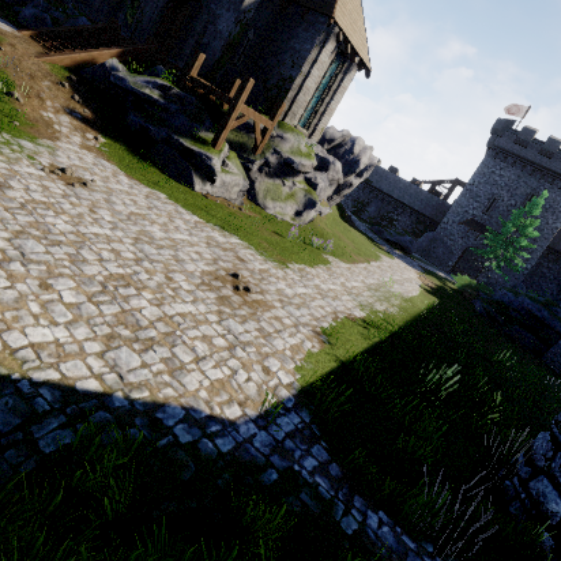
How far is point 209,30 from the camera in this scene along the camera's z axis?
2070cm

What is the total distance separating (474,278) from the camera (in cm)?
5482

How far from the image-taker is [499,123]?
151ft

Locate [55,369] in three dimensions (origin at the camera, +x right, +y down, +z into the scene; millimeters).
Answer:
(-2788, 1078, 5409)

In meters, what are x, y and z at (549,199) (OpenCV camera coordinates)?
(27.37, -8.46, 45.04)

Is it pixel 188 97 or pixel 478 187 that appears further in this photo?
pixel 478 187

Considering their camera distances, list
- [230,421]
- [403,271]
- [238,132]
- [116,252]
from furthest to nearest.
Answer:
[403,271], [238,132], [116,252], [230,421]

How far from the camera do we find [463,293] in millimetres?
36378

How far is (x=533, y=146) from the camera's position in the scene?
44.9 meters

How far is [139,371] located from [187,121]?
1395 centimetres

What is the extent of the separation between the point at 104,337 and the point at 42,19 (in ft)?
66.2

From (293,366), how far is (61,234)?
512 centimetres

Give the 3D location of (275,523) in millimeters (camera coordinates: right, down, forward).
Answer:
(-70, 2729, 5289)

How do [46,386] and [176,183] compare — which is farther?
[176,183]

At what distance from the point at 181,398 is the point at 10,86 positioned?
13.8 m

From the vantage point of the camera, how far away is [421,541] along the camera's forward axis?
6832 millimetres

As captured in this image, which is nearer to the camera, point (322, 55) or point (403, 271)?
point (322, 55)

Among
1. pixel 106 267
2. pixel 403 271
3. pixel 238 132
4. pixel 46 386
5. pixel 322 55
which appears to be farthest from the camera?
pixel 403 271

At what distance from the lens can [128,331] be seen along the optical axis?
678 cm

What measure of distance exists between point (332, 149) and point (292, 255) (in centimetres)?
1509

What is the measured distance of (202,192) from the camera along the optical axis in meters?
17.7

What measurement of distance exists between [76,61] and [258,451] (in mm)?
17483

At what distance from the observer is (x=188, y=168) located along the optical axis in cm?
1708
